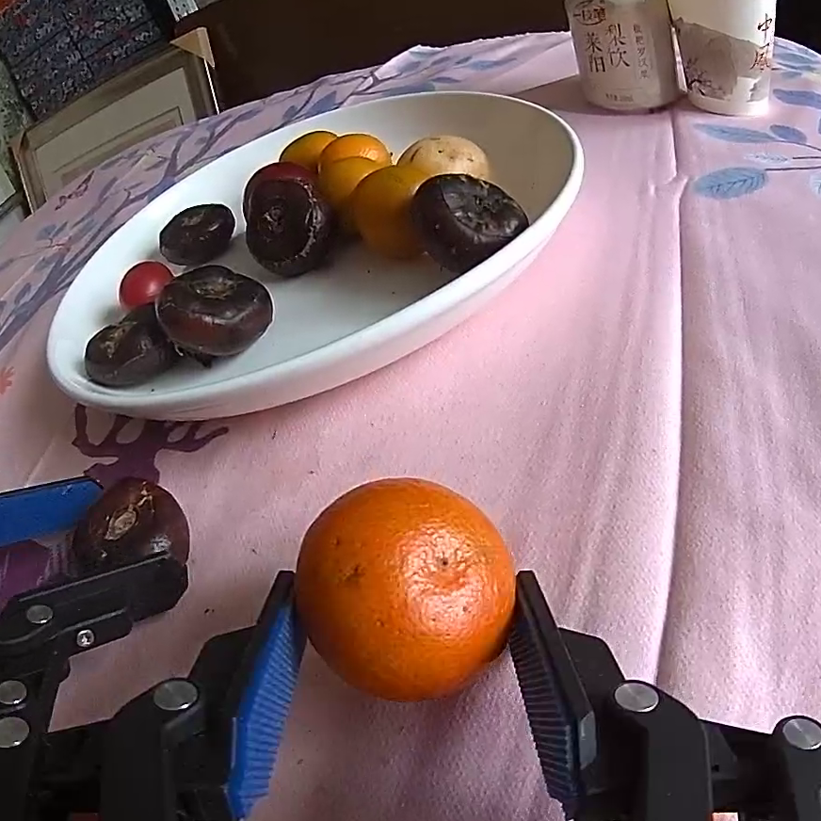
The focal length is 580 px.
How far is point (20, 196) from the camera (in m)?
1.24
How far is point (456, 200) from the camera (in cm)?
18.5
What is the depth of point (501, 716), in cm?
11.5
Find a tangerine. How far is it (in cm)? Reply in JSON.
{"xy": [406, 587], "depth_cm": 10.0}
